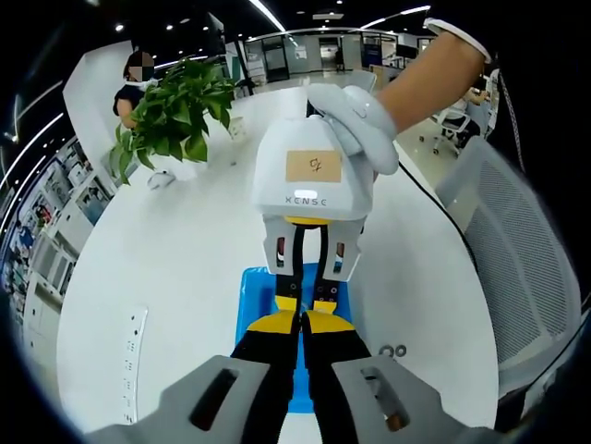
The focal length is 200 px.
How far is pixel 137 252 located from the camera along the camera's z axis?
1.136ft

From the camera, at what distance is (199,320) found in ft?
0.782

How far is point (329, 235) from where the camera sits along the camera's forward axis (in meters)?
0.157

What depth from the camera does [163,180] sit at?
51.8 cm

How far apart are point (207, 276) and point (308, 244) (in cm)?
17.7

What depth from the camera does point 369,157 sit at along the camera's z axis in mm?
92

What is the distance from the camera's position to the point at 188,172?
503 millimetres

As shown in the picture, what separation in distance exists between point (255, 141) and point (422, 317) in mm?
651

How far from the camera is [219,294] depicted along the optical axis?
0.875ft

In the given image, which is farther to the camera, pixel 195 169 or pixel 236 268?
pixel 195 169

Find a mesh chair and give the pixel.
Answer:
[526, 268]

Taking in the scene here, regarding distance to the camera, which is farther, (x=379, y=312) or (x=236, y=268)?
(x=236, y=268)

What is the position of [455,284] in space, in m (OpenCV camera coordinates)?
(0.235, 0.092, 0.215)

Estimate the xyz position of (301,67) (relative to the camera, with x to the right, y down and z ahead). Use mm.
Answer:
(44, -4613, 4439)

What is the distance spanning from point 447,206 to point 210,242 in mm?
492

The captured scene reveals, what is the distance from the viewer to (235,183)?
45.3 cm

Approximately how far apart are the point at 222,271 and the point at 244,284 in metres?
0.100

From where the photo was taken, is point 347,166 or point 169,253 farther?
point 169,253
